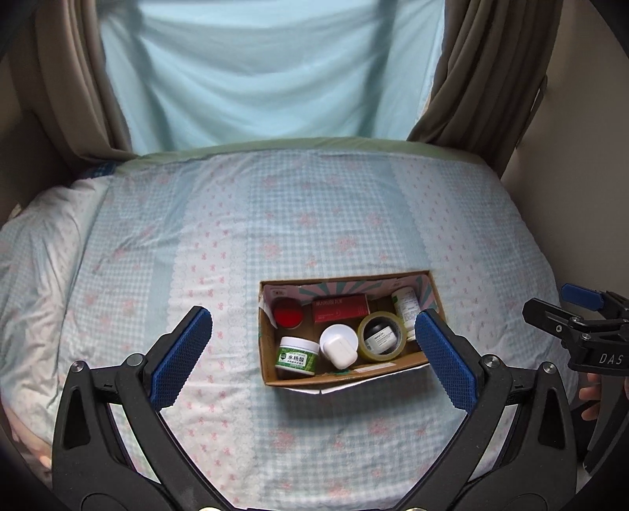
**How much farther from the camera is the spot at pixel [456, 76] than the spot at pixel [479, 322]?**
Estimated 4.1 in.

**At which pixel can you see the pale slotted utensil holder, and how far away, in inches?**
I'd need a view that shows the pale slotted utensil holder, and this one doesn't.

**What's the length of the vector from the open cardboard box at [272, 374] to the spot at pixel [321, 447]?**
I'd say 7.0 in.

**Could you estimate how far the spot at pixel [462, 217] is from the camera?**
The depth is 24.5 in.

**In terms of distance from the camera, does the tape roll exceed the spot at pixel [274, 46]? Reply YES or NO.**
NO

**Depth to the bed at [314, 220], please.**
It's 23.2 in away.

